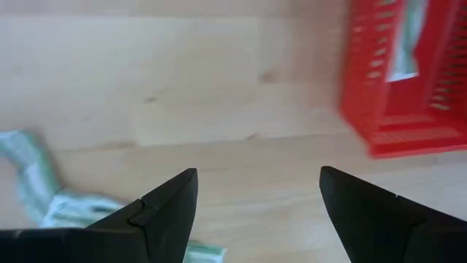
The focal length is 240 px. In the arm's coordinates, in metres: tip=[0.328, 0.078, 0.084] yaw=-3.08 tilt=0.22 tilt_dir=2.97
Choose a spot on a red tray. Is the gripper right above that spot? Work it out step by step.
Red tray: pixel (408, 80)
Where the gripper would land: (225, 115)
Error right in the image ≈ 0.163 m
Error up in the image ≈ 0.023 m
Image right, in the arm's axes = (cos(yaw), sin(yaw)) = (cos(-3.08), sin(-3.08)) = (-0.998, -0.062)
Image up, in the arm's axes = (-sin(yaw), cos(yaw)) = (0.062, -0.998)
Move = error right · image right + error up · image up = 0.163 · (-0.998, -0.062) + 0.023 · (0.062, -0.998) = (-0.161, -0.033) m
New position = tip + move = (0.328, 0.078) + (-0.161, -0.033) = (0.167, 0.045) m
Distance to move = √((-0.161)² + (-0.033)²) = 0.164 m
Lined up (within 0.02 m)? 0.164 ≥ 0.02, so no
